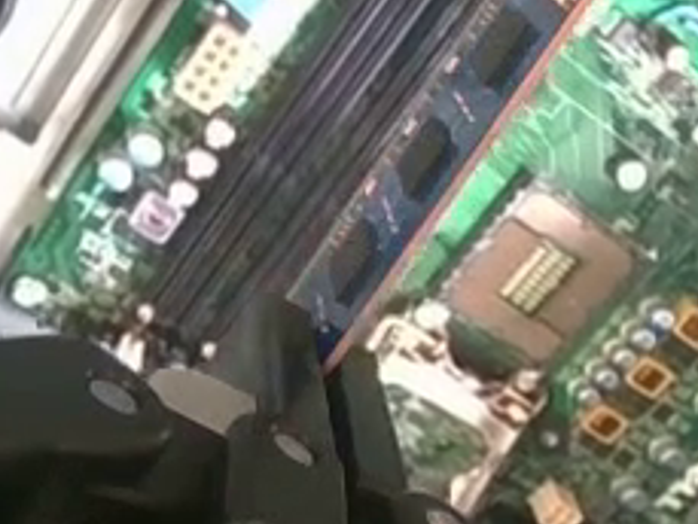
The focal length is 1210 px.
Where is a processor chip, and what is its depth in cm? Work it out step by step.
Pixel: (544, 269)
Opposite edges: (495, 337), (588, 220)
Size in the image = √((588 − 495)² + (337 − 220)²) = 149 px
True size ≈ 3.9 cm
Distance from the camera = focal length × true size ÷ size in the image = 1210 × 3.9 ÷ 149 = 31.7 cm
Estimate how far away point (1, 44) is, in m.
0.30
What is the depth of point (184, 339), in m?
0.32
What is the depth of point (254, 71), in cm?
28.9
